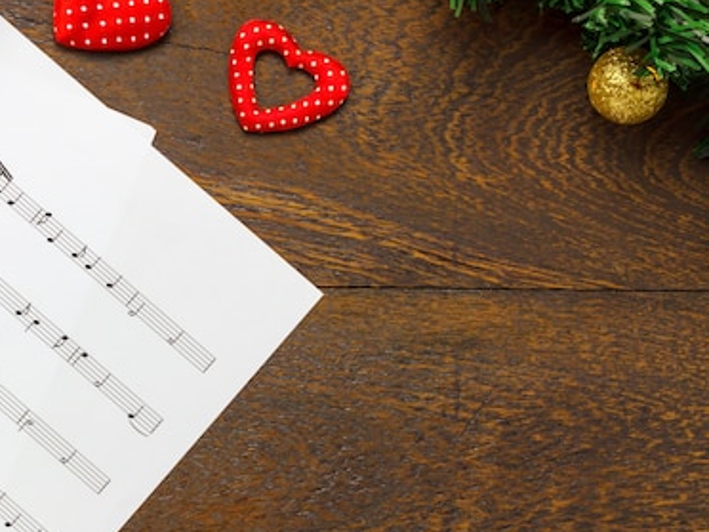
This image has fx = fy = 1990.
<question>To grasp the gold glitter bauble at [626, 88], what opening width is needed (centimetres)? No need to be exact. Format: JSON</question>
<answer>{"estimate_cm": 3}</answer>
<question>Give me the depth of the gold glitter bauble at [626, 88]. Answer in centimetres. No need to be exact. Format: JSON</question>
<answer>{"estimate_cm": 66}</answer>
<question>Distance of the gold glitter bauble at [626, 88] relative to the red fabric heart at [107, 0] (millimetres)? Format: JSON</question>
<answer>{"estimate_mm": 176}</answer>
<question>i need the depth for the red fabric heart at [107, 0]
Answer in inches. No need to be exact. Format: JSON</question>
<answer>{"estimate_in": 27}</answer>
